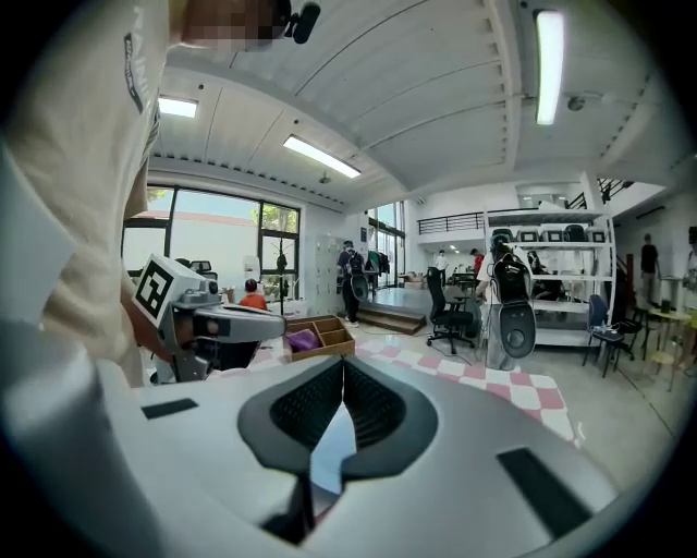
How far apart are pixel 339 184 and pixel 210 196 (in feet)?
8.538

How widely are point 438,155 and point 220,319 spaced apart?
315.1 centimetres

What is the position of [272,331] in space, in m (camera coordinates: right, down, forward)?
(-0.083, 0.065, 0.170)

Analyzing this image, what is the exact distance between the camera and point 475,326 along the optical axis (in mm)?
2237

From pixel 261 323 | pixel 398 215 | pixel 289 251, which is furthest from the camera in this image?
pixel 398 215

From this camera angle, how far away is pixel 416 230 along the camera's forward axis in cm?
560.6

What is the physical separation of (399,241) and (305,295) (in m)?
4.041

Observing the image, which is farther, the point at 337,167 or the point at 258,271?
the point at 258,271

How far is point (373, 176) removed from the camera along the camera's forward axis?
2875 millimetres

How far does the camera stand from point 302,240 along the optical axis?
3.664m

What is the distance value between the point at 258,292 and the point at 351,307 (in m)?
1.752

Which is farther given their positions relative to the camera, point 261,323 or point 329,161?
point 329,161

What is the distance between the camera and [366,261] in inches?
199.72

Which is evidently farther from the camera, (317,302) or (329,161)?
(317,302)

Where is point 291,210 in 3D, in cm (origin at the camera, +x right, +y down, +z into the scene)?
(-131.1, -151.2, 365.0)

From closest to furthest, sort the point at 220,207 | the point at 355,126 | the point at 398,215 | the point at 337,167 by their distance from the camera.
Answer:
the point at 355,126
the point at 337,167
the point at 220,207
the point at 398,215

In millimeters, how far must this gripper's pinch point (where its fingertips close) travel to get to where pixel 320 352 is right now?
368

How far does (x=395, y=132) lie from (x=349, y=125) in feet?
1.970

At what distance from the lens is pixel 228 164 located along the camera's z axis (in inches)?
83.05

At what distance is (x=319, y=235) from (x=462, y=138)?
9.837ft

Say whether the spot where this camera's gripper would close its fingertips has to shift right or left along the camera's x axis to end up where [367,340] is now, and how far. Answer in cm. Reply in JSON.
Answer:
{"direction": "right", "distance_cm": 9.4}

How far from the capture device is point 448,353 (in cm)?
184.1

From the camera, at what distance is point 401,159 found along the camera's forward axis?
2.309 meters

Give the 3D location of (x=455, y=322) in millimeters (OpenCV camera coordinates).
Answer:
(1480, 646, 1935)

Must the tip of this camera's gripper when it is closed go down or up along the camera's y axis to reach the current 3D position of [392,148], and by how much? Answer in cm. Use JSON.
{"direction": "up", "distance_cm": 193.8}

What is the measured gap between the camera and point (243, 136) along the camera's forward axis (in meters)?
1.608

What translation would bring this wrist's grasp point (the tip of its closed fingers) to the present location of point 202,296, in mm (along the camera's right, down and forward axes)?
(-175, -25, 59)
